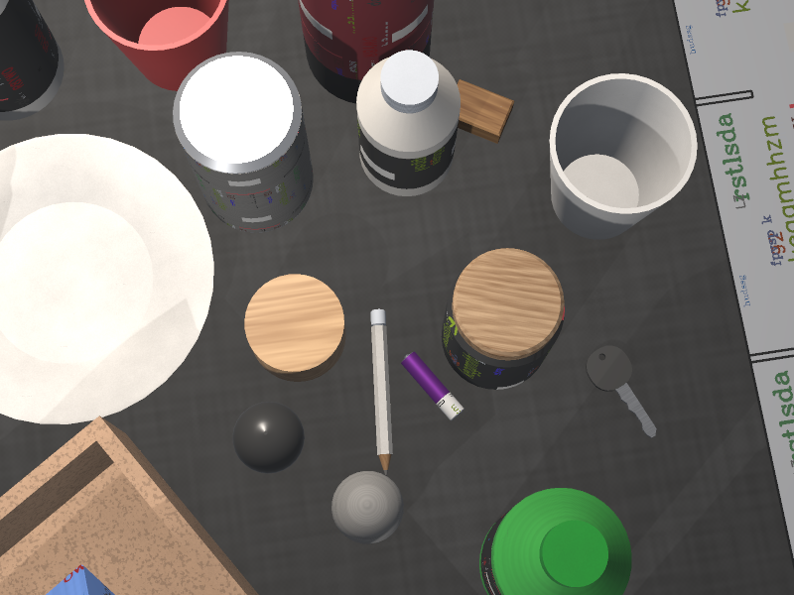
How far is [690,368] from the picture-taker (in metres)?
0.808

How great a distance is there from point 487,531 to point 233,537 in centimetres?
14.3

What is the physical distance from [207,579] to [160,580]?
2.6cm

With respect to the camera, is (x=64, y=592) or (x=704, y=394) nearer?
(x=64, y=592)

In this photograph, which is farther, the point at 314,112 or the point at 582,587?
the point at 314,112

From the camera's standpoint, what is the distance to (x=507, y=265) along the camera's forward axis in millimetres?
717

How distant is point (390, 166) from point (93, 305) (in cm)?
19.2

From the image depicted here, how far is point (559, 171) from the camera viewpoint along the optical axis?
73.4 cm

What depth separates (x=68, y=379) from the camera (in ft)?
2.610

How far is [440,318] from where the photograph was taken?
813 millimetres

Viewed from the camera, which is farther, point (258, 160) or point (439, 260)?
point (439, 260)

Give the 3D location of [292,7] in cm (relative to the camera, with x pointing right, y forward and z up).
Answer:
(-6.4, 85.6, 17.8)

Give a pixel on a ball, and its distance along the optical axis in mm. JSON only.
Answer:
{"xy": [268, 437], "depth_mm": 758}

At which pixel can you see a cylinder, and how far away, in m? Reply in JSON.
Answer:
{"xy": [296, 327], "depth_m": 0.776}

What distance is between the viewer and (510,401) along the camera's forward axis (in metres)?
0.803

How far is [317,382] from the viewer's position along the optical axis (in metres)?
0.805

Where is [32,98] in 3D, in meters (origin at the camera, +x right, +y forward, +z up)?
(-0.214, 0.821, 0.117)

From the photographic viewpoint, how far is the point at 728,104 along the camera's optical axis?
1573 mm

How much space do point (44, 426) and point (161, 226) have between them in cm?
13.3
